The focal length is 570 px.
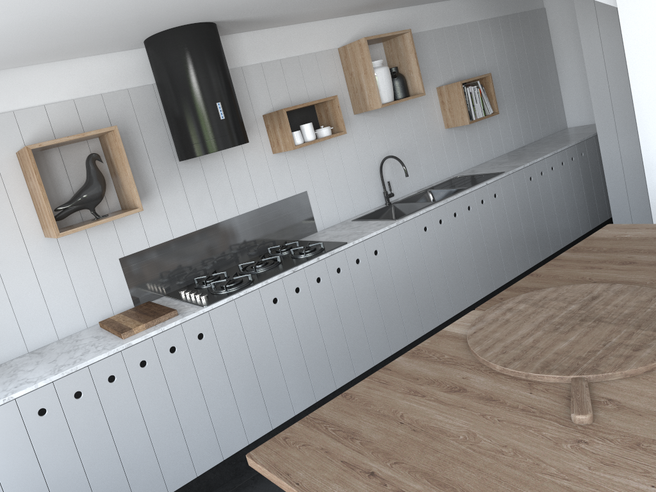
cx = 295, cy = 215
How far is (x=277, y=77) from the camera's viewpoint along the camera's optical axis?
12.3 feet

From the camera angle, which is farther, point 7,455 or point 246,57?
point 246,57

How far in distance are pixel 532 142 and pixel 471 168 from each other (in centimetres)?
95

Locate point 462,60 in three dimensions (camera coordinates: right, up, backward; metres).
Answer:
(1.41, 1.31, -4.80)

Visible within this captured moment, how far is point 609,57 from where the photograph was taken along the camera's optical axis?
435cm

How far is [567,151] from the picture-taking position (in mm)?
4653

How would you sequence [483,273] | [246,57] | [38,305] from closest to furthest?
[38,305]
[246,57]
[483,273]

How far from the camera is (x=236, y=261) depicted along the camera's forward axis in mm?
3559

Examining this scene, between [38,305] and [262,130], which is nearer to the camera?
[38,305]

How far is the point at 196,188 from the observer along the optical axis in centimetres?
342

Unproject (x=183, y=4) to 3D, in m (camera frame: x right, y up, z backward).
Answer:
(-0.50, 0.95, -2.53)

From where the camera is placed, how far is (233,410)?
2.90 meters

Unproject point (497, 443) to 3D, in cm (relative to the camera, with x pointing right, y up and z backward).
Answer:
(43, -49, -121)

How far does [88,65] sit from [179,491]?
225 cm

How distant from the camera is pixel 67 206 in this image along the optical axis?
285cm

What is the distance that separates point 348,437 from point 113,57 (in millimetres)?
2551

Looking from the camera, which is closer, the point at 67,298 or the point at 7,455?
the point at 7,455

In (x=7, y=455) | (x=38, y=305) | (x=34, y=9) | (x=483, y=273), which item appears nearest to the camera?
(x=34, y=9)

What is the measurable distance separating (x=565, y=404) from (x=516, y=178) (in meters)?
3.24

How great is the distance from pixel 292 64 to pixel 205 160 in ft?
3.08

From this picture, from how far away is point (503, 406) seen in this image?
133 cm

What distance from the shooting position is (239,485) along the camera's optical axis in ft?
9.28

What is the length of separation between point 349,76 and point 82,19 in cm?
212
